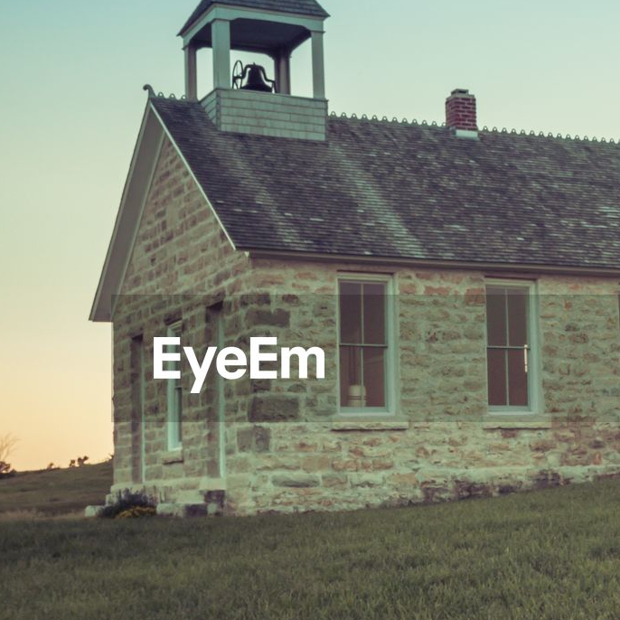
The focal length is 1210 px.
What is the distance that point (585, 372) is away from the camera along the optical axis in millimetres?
20231

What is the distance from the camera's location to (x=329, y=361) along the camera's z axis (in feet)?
60.5

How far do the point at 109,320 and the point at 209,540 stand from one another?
1116cm

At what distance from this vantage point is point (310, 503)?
710 inches

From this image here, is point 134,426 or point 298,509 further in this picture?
point 134,426

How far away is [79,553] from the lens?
13855 millimetres

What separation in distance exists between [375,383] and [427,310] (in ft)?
4.77

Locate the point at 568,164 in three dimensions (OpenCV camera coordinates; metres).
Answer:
(5.14, -2.88, 24.37)

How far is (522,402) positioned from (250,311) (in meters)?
4.93

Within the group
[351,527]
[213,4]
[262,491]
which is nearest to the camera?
[351,527]

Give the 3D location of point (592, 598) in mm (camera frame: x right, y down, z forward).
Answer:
(1906, 1949, 8166)

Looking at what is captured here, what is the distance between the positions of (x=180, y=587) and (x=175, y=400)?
1114 cm

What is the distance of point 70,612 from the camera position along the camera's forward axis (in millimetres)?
9693

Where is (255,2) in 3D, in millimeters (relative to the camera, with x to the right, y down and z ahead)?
(-985, -5520, 22016)

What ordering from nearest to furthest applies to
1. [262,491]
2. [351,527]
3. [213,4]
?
[351,527], [262,491], [213,4]

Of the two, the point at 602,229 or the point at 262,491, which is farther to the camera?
the point at 602,229

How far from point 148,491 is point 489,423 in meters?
6.48

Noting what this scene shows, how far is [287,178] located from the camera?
67.1 ft

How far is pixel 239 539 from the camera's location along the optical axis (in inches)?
555

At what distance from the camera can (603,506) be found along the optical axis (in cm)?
1391

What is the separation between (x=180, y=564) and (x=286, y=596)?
2964 mm

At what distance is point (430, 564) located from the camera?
10391 mm
